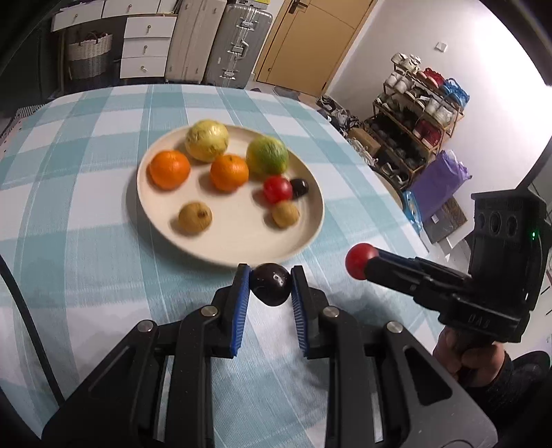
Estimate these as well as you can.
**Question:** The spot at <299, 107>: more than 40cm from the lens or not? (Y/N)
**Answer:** Y

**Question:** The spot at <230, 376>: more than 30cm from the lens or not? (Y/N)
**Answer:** N

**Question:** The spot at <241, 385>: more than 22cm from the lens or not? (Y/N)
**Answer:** N

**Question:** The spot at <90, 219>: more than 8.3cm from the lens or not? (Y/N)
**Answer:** Y

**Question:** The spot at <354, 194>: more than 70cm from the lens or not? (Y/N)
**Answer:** N

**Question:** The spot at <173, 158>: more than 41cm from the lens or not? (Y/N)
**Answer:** N

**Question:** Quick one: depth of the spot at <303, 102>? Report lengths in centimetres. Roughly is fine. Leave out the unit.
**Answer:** 193

